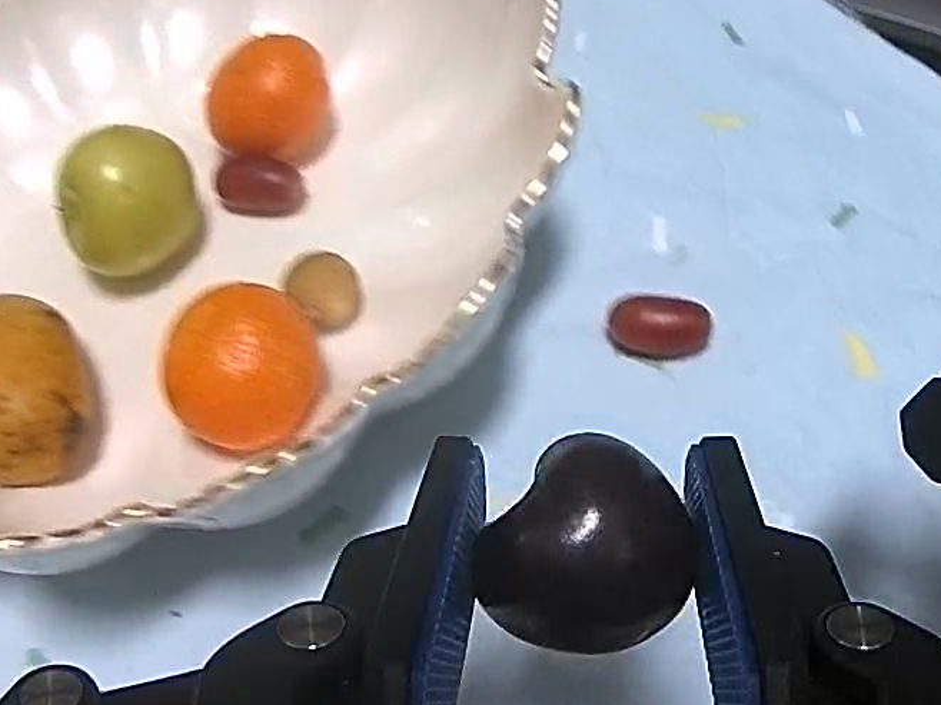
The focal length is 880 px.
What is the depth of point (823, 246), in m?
0.282
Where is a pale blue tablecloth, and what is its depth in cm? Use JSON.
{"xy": [880, 183], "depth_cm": 30.0}
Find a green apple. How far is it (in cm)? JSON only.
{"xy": [129, 199], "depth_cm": 24.0}
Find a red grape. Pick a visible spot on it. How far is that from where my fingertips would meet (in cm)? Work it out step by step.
Where the fingertips would meet: pixel (582, 469), depth: about 13.1 cm
Red grape: pixel (659, 326), depth: about 25.0 cm
Forward = object depth - fingertip depth = 25.0 - 13.1 = 11.9 cm
Right of the fingertips: about 2.2 cm
Down from the fingertips: about -1.0 cm
Total distance = sqrt(forward^2 + right^2 + down^2) = sqrt(11.9^2 + 2.2^2 + (-1.0)^2) = 12.1 cm
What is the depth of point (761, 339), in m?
0.259
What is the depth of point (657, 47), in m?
0.357
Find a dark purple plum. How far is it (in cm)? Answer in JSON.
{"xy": [585, 539], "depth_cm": 10.1}
